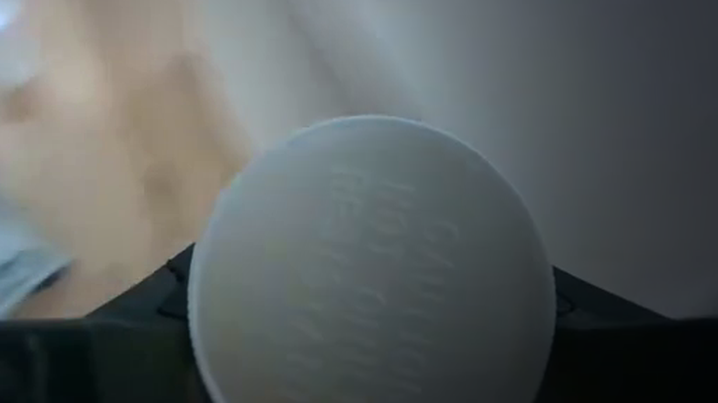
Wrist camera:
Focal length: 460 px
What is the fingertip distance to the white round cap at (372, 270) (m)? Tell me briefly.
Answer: Roughly 0.051m.
